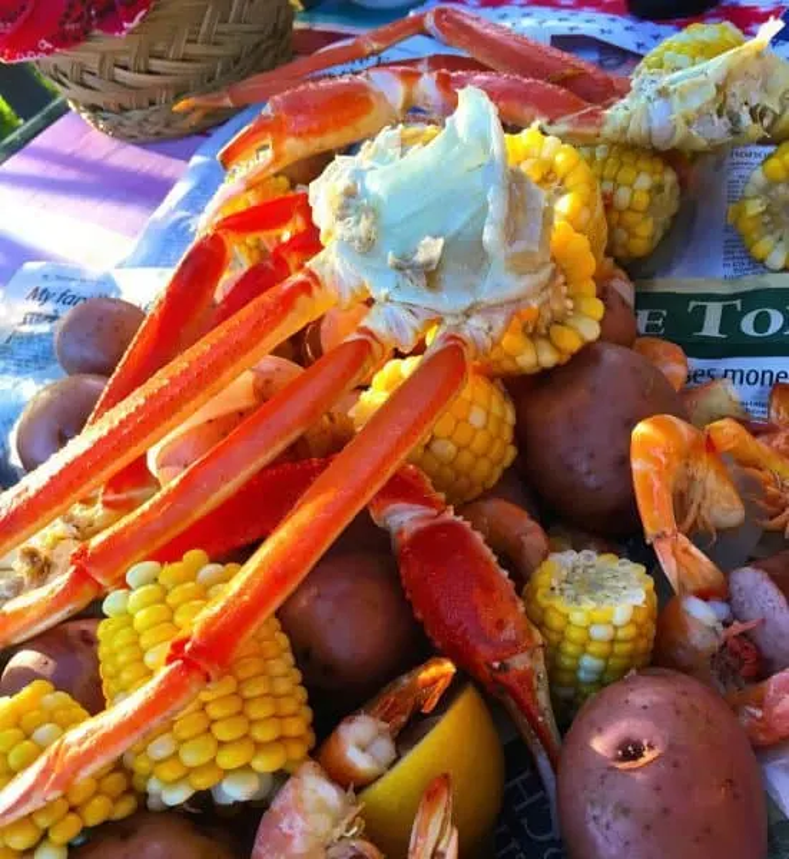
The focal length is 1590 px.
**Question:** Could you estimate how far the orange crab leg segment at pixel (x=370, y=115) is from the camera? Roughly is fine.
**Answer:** 60 cm

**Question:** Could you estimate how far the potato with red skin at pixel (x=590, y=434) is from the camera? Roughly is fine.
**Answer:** 50 cm

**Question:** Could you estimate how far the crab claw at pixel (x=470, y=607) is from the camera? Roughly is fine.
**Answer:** 45 cm

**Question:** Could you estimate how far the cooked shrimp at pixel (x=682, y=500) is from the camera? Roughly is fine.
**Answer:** 49 cm

